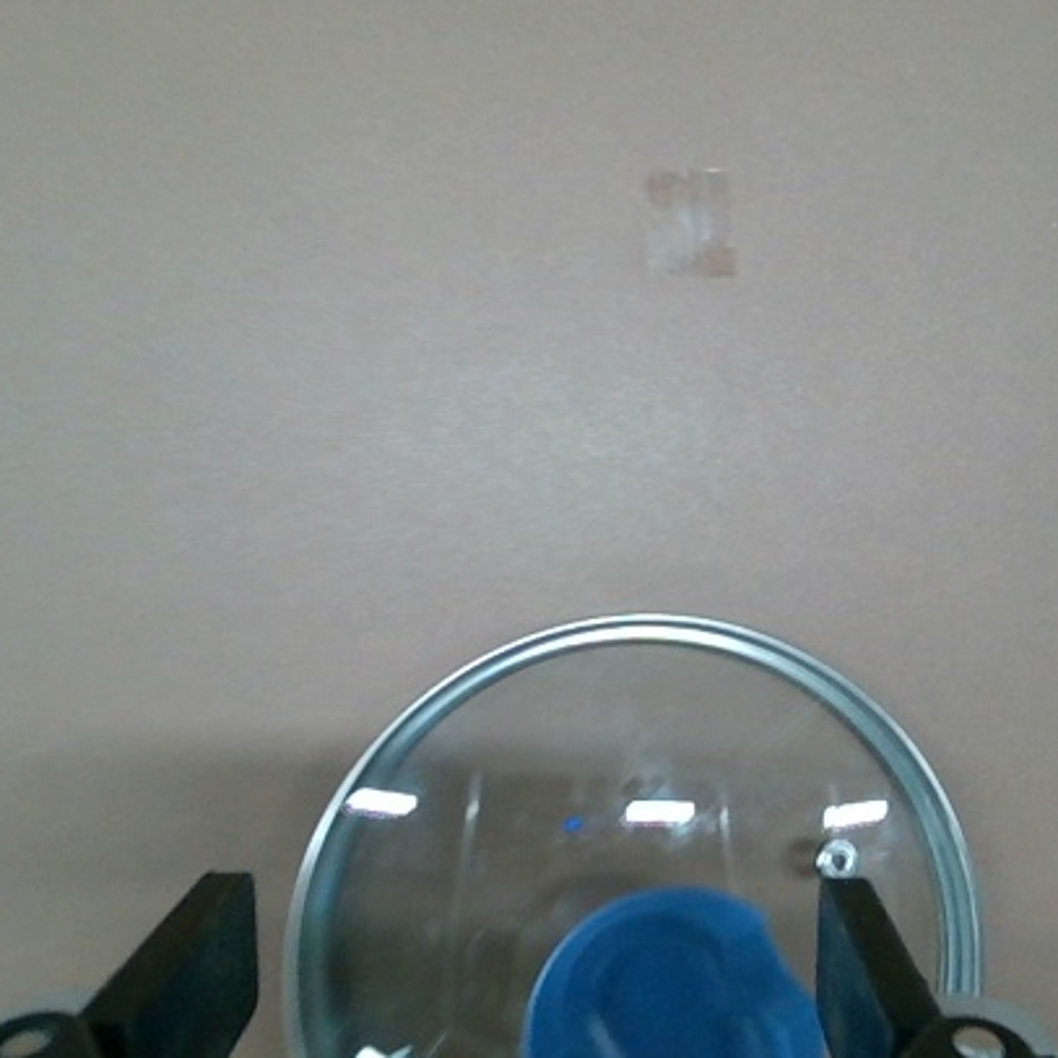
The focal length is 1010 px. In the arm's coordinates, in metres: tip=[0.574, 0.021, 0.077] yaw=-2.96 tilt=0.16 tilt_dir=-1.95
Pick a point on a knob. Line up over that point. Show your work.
Knob: pixel (674, 1033)
Spot straight below the gripper: (533, 789)
Gap right in the picture ≈ 0.026 m
Gap up in the picture ≈ -0.038 m
Picture right, in the arm's axes = (cos(yaw), sin(yaw)) = (cos(-2.96), sin(-2.96)) = (-0.984, -0.181)
Picture up, in the arm's axes = (-sin(yaw), cos(yaw)) = (0.181, -0.984)
Move = gap right × picture right + gap up × picture up = 0.026 × (-0.984, -0.181) + (-0.038) × (0.181, -0.984) = (-0.032, 0.033) m
Goal = tip + move = (0.574, 0.021) + (-0.032, 0.033) = (0.542, 0.054) m
Length of the move = √((-0.032)² + 0.033²) = 0.046 m
Lined up to begin with (within 0.02 m)? 0.046 ≥ 0.02, so no
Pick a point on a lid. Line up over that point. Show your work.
Lid: pixel (544, 744)
Spot straight below the gripper: (533, 789)
Gap right in the picture ≈ 0.003 m
Gap up in the picture ≈ 0.011 m
Picture right, in the arm's axes = (cos(yaw), sin(yaw)) = (cos(-2.96), sin(-2.96)) = (-0.984, -0.181)
Picture up, in the arm's axes = (-sin(yaw), cos(yaw)) = (0.181, -0.984)
Move = gap right × picture right + gap up × picture up = 0.003 × (-0.984, -0.181) + 0.011 × (0.181, -0.984) = (-0.001, -0.011) m
Goal = tip + move = (0.574, 0.021) + (-0.001, -0.011) = (0.573, 0.010) m
Length of the move = √((-0.001)² + (-0.011)²) = 0.011 m
Lined up to begin with (within 0.02 m)? 0.011 < 0.02, so yes
